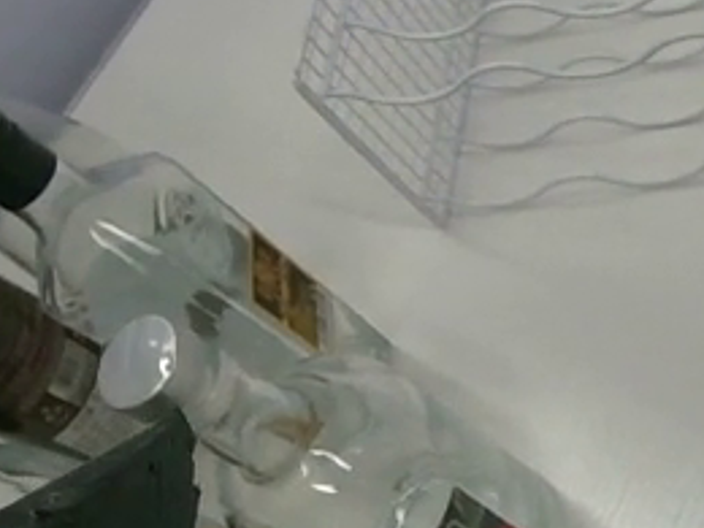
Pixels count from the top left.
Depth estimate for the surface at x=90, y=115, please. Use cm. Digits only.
87.1
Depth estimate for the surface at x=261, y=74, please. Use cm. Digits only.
77.9
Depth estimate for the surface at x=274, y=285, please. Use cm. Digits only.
50.8
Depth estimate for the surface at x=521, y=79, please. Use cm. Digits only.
64.1
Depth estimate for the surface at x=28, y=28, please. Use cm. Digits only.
91.1
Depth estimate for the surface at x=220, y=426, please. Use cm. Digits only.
35.7
